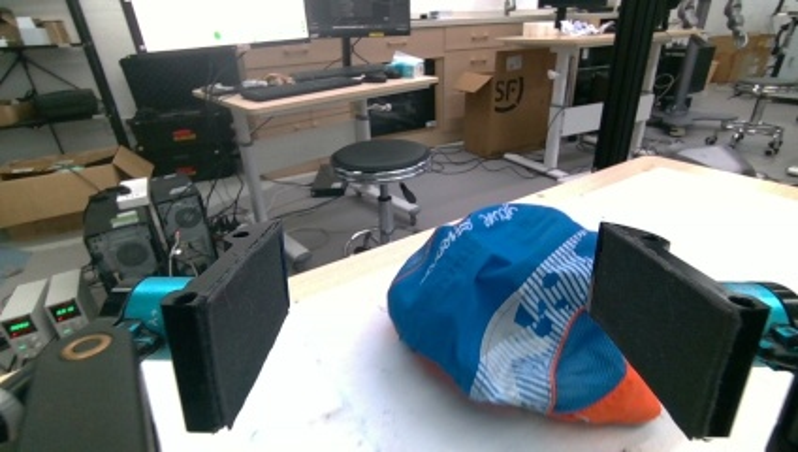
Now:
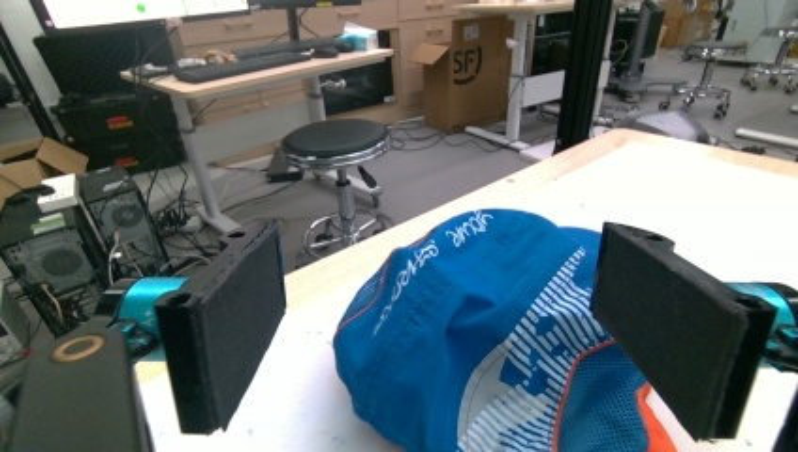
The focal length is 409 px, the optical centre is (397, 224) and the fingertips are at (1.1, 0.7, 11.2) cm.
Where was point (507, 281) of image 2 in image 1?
[523, 251]
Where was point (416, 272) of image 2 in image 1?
[455, 239]
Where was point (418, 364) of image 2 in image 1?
[454, 301]
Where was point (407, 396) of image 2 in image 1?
[444, 322]
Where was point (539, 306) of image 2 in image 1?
[546, 265]
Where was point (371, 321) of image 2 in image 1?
[419, 275]
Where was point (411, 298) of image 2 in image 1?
[450, 256]
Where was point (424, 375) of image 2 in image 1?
[458, 309]
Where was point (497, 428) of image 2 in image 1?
[510, 356]
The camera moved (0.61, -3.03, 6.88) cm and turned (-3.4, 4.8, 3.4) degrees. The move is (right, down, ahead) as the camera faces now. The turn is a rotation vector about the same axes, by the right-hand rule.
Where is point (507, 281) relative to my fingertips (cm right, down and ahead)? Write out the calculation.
Match in image 1: (523, 251)
Lens distortion: small
Without the rotation = (523, 251) rotated by (3.4, -4.8, -3.4) degrees = (487, 220)
Disparity in y = 220 - 281 = -61 px
Pixels from centre = 220 - 224 = -4 px
Depth = (focal length × move down - pixels from centre × move ahead) / disparity = (409 × (-3.03) - (-4) × 6.88) / (-61) = (-1239.27 - (-27.52)) / (-61) = -1211.75 / (-61) = 19.9 cm
Right of the camera = (x - centre x) × depth / focal length = (507 - 397) × 19.9 / 409 = 5.4 cm
Down from the camera = (y - centre y) × depth / focal length = (281 - 224) × 19.9 / 409 = 2.8 cm
From the fingertips = (right, down, depth) - fingertips = (5.4, 2.8, 19.9) - (1.1, 0.7, 11.2) = (4.3, 2.1, 8.7) cm
Is that point where the fingertips would close? no
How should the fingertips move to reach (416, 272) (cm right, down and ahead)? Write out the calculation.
Match in image 1: (455, 239)
Lens distortion: small
Without the rotation = (455, 239) rotated by (3.4, -4.8, -3.4) degrees = (420, 212)
Disparity in y = 212 - 272 = -60 px
Pixels from centre = 212 - 224 = -12 px
Depth = (focal length × move down - pixels from centre × move ahead) / disparity = (409 × (-3.03) - (-12) × 6.88) / (-60) = (-1239.27 - (-82.56)) / (-60) = -1156.71 / (-60) = 19.3 cm
Right of the camera = (x - centre x) × depth / focal length = (416 - 397) × 19.3 / 409 = 0.9 cm
Down from the camera = (y - centre y) × depth / focal length = (272 - 224) × 19.3 / 409 = 2.3 cm
From the fingertips = (right, down, depth) - fingertips = (0.9, 2.3, 19.3) - (1.1, 0.7, 11.2) = (-0.2, 1.6, 8.1) cm
Is that point where the fingertips would close? no
